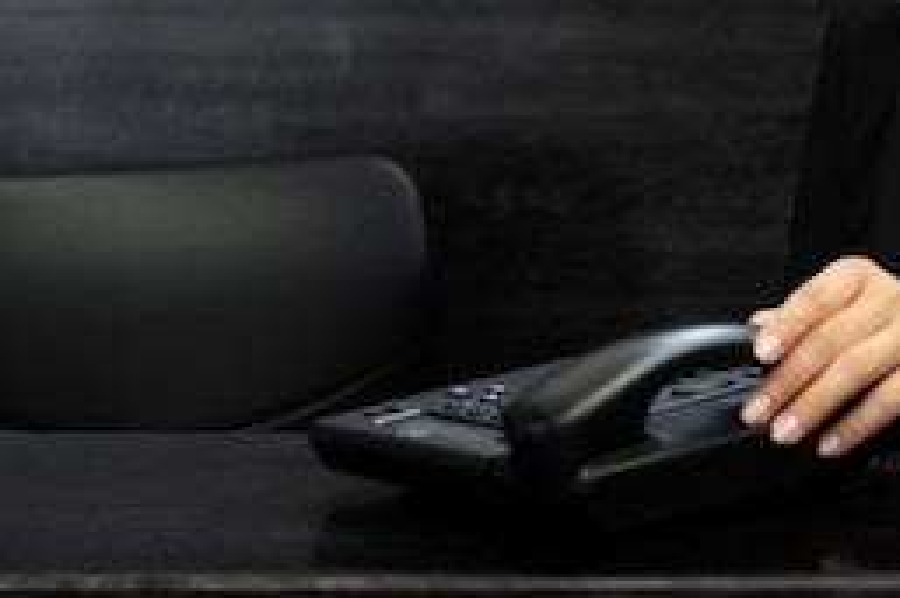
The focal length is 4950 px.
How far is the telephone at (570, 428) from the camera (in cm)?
230.4
